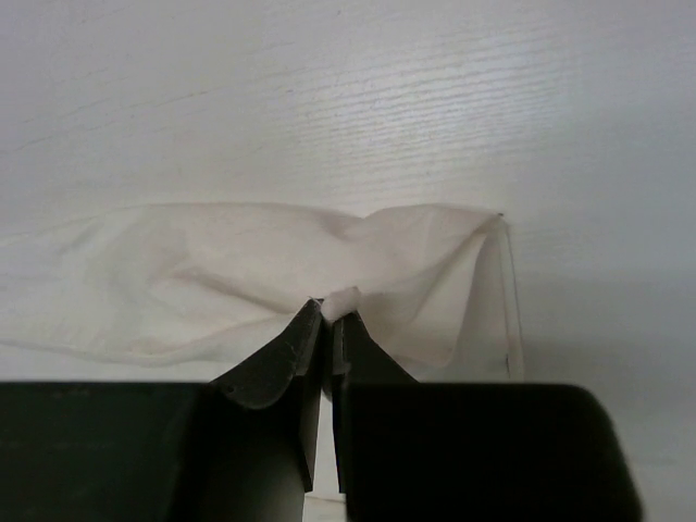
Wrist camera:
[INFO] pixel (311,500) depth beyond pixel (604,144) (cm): 6.9
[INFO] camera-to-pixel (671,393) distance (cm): 17.6
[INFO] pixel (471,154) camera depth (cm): 19.2
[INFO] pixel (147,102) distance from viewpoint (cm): 25.1
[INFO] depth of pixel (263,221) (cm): 21.6
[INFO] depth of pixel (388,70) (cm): 20.0
